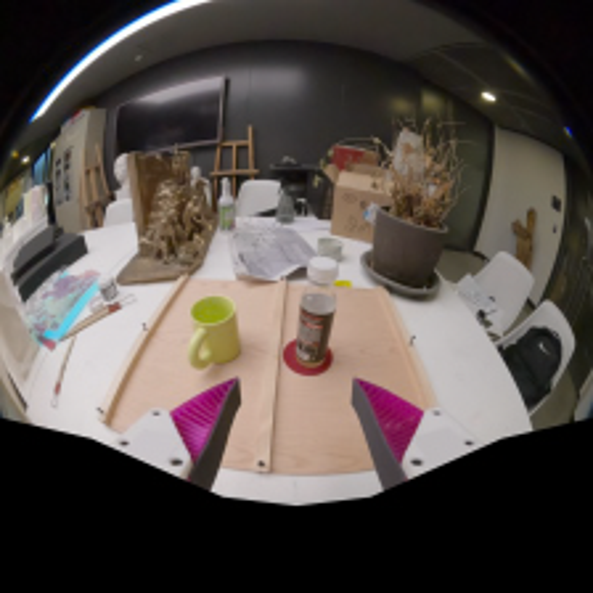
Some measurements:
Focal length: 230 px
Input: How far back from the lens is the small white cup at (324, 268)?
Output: 0.305 meters
